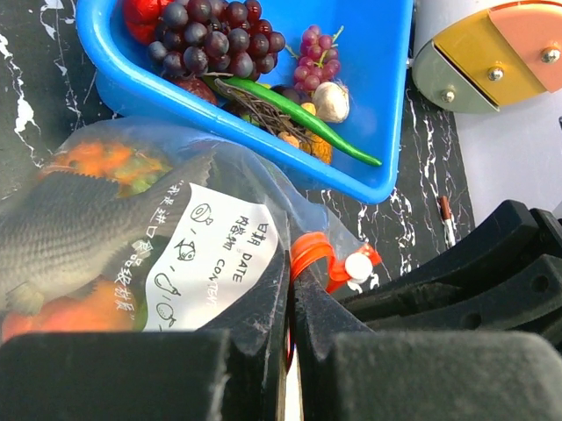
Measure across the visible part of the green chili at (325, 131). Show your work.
True span ≈ 17.4 cm
Endpoints: (233, 77), (381, 164)
Span in pixels = sqrt((381 - 233)^2 + (164 - 77)^2) = 172 px
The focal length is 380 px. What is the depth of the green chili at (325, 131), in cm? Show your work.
Depth = focal length * true span / span in pixels = 380 * 17.4 / 172 = 38.4 cm
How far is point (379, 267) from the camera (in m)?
0.562
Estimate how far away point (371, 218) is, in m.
0.563
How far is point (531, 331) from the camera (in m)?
0.159
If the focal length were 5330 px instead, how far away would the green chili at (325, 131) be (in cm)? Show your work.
Depth = focal length * true span / span in pixels = 5330 * 17.4 / 172 = 539.2 cm
